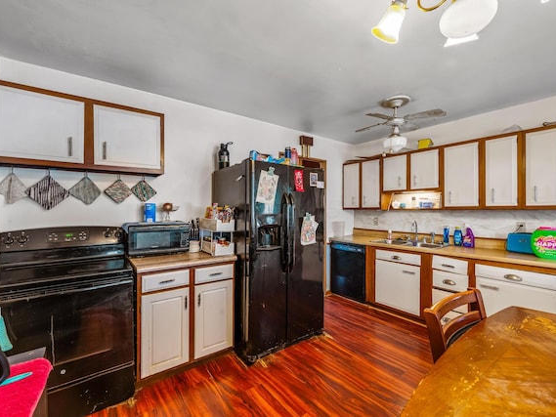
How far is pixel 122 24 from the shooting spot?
157 cm

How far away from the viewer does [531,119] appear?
2.68 metres

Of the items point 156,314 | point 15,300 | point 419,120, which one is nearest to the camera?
point 15,300

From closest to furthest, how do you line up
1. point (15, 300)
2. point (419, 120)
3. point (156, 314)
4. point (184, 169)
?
point (15, 300) < point (156, 314) < point (184, 169) < point (419, 120)

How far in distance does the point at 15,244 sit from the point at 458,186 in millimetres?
4229

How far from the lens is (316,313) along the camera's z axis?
2.68 meters

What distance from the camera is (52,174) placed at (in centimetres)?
206

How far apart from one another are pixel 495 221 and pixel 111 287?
3.86 meters

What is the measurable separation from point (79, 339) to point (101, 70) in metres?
2.06

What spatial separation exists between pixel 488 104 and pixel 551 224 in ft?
4.59

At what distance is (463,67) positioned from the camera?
201cm

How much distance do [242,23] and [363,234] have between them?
356 cm

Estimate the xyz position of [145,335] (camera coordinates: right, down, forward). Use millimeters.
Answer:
(-993, 949, 1868)

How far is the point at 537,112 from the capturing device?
8.67ft

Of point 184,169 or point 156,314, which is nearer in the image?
point 156,314

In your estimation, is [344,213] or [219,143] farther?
[344,213]

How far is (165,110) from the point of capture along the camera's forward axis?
8.48 ft

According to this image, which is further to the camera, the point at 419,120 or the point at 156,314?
the point at 419,120

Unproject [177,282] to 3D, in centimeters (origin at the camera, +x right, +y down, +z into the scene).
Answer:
(-81, 60, 201)

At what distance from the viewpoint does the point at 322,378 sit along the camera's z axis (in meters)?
2.02

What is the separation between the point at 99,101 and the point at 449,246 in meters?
3.95

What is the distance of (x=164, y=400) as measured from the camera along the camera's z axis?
5.85ft

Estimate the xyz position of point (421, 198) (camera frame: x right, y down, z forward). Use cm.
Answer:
(200, -14, 349)
